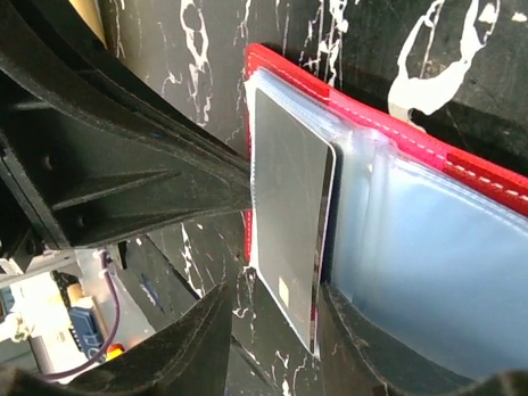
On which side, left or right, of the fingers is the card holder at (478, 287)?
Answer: right
